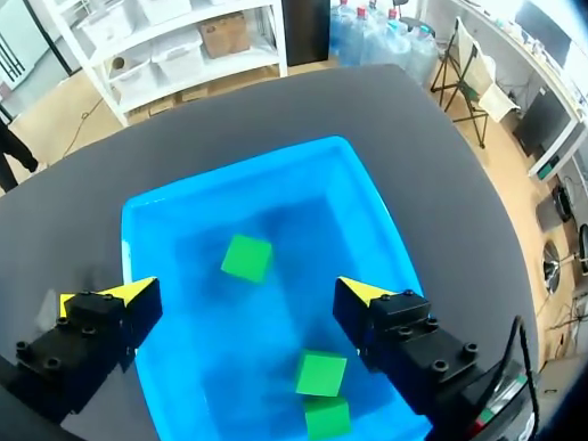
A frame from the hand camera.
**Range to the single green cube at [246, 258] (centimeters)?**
Roughly 16.7 cm.

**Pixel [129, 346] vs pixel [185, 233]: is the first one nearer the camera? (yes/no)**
Yes

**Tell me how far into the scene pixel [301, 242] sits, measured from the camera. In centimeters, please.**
Estimated at 20.3 cm.

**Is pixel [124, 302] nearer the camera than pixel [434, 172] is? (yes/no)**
Yes

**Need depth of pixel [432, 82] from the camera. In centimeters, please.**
Estimated at 136.2 cm.

